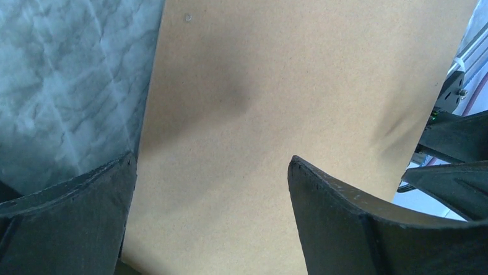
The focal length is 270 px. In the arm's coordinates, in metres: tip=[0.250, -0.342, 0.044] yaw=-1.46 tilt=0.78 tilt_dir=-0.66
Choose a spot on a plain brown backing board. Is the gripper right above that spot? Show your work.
Plain brown backing board: at (303, 64)
Going straight down, the gripper lands at: (193, 144)
Gap right in the image ≈ 0.083 m
Gap up in the image ≈ 0.045 m
Image right, in the arm's axes = (cos(yaw), sin(yaw)) = (cos(-1.46), sin(-1.46)) = (0.111, -0.994)
Image up, in the arm's axes = (-sin(yaw), cos(yaw)) = (0.994, 0.111)
Move = gap right × image right + gap up × image up = 0.083 × (0.111, -0.994) + 0.045 × (0.994, 0.111) = (0.054, -0.078) m
Goal = tip + move = (0.250, -0.342) + (0.054, -0.078) = (0.304, -0.420) m
Distance to move = √(0.054² + (-0.078)²) = 0.095 m
Lined up (within 0.02 m)? 0.095 ≥ 0.02, so no
